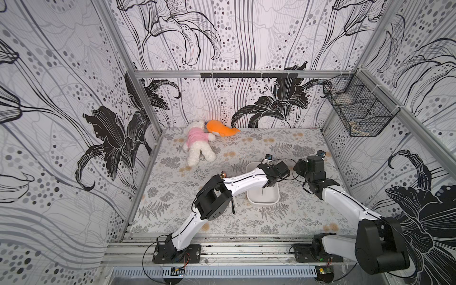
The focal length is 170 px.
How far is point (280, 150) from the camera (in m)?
1.132
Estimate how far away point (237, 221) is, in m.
0.847
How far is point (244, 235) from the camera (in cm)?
82.6
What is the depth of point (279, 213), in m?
0.869
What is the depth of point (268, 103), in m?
1.117
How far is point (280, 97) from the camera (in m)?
1.085
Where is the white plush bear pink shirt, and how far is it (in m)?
(197, 140), 1.047 m
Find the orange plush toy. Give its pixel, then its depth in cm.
(215, 126), 116.9 cm
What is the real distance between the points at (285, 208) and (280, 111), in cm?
62.4
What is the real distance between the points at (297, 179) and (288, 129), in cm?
61.3
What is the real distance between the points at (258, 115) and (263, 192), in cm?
54.7
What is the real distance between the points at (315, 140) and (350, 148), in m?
0.213
